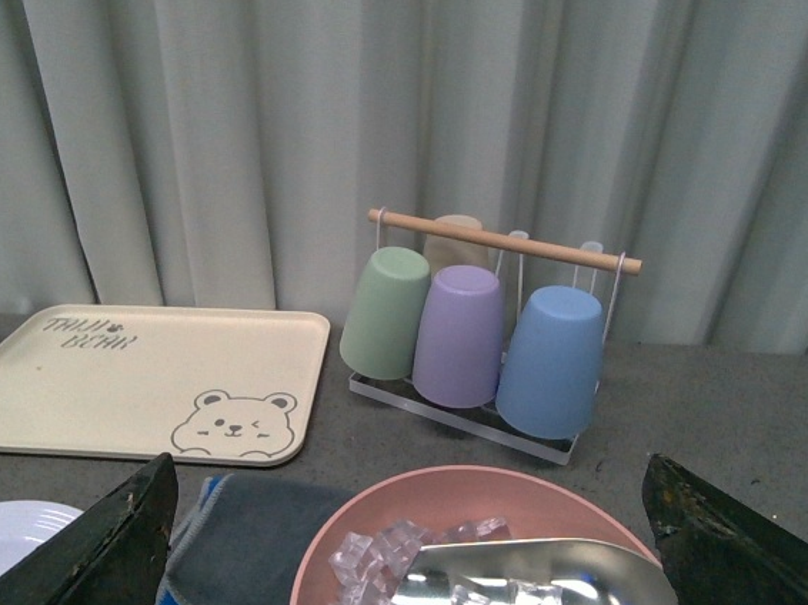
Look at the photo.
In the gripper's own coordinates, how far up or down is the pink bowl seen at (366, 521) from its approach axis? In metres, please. 0.196 metres down
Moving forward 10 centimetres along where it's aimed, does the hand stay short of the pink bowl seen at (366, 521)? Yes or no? yes
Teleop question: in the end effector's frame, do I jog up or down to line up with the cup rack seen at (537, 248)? down
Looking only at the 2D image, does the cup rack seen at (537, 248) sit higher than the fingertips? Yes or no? yes
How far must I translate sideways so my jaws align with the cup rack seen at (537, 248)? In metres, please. 0.153 metres right
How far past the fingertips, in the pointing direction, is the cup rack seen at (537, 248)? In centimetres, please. about 39.6 centimetres
